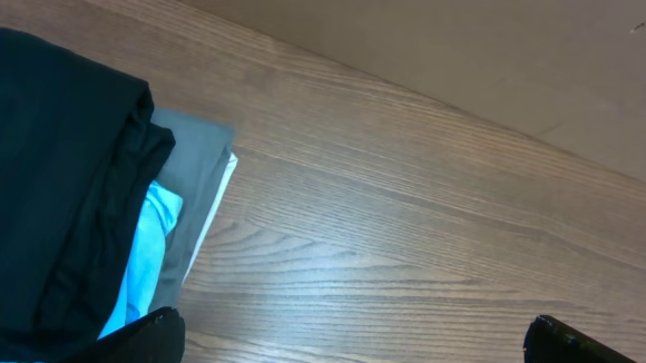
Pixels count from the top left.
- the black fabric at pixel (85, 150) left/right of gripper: Left.
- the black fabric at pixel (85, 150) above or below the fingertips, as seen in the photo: Above.
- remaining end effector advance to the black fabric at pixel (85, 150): 15 centimetres.
